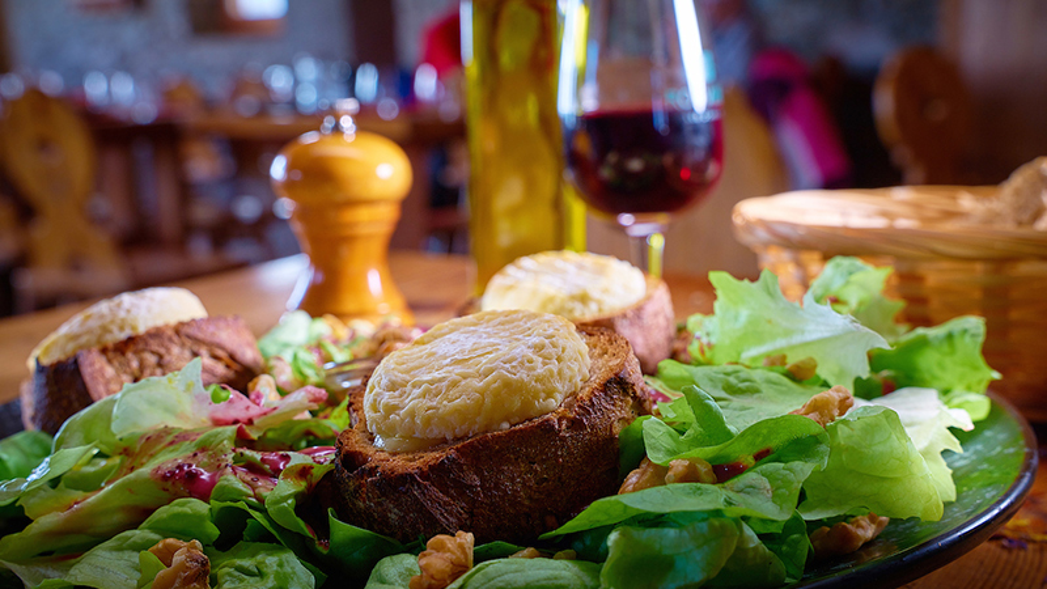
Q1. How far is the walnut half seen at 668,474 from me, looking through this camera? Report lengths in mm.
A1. 328 mm, roughly.

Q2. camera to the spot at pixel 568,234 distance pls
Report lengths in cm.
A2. 62.2 cm.

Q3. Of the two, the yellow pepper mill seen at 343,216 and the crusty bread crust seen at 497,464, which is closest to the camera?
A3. I'd say the crusty bread crust.

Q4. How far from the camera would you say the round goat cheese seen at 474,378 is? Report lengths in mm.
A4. About 345 mm from the camera.

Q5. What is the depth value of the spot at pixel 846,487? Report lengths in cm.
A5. 33.9 cm or so.

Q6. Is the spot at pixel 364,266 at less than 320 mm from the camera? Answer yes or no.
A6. No

